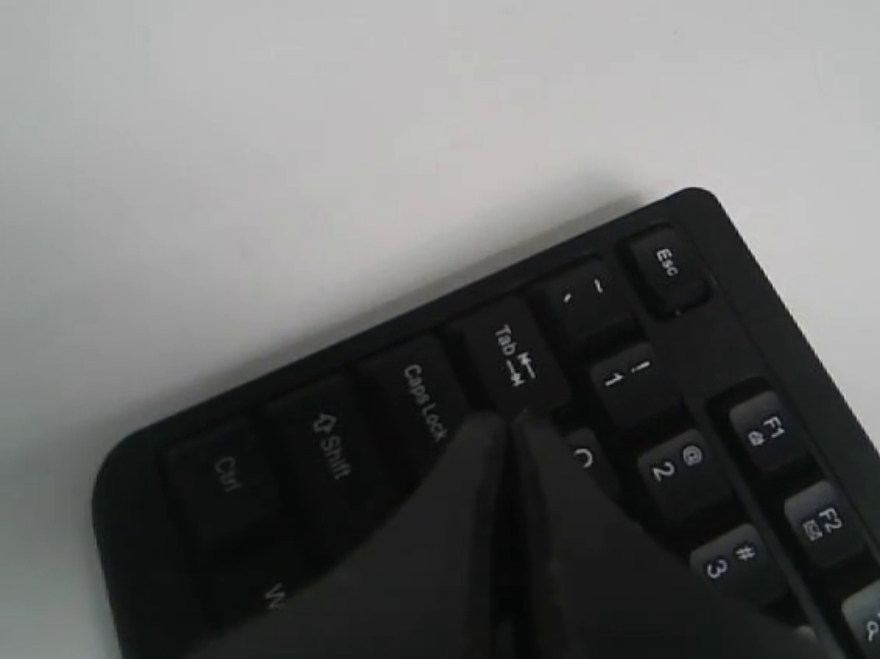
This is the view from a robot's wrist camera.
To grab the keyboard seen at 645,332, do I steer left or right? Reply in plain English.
Right for the keyboard seen at 645,332.
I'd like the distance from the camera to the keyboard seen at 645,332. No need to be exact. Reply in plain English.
It's roughly 6 inches from the lens.
